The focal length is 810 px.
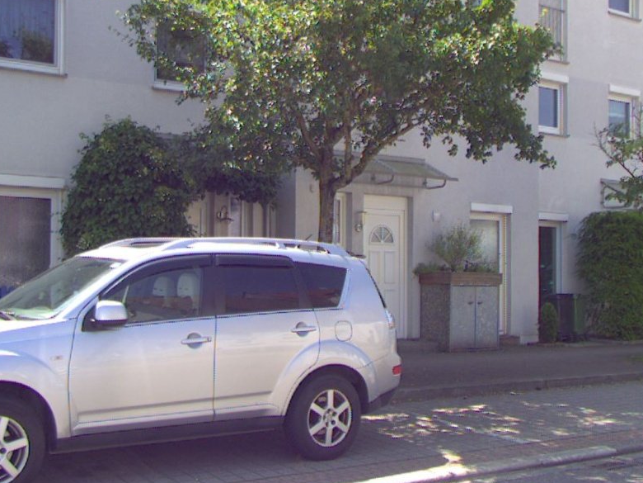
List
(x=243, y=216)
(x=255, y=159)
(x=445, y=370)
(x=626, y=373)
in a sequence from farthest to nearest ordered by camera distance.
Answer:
(x=243, y=216)
(x=626, y=373)
(x=445, y=370)
(x=255, y=159)

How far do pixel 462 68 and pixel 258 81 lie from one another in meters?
2.20

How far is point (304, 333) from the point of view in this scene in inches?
252

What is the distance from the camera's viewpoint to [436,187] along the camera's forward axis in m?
14.7

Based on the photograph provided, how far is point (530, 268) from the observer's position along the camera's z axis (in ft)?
52.7

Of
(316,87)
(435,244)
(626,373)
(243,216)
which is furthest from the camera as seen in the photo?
(435,244)

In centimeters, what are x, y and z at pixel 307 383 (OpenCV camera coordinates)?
(-12, 108, 641)

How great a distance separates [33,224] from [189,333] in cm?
625

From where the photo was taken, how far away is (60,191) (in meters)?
11.2

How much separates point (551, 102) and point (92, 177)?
1077cm

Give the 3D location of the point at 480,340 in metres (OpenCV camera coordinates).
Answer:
(2.68, 1.63, 14.21)

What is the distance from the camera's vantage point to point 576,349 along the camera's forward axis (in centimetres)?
1381

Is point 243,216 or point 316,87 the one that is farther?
point 243,216

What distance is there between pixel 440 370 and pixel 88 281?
6.23m

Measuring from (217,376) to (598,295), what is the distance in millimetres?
12545

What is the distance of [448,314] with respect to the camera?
13825 millimetres

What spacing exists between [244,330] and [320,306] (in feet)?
2.41

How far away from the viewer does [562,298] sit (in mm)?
16490

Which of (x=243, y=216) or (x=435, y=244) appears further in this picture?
(x=435, y=244)

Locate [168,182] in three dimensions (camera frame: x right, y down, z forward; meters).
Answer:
(-2.25, -0.82, 11.73)

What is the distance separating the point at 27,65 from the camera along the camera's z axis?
36.1 feet

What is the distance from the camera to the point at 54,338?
5187 millimetres
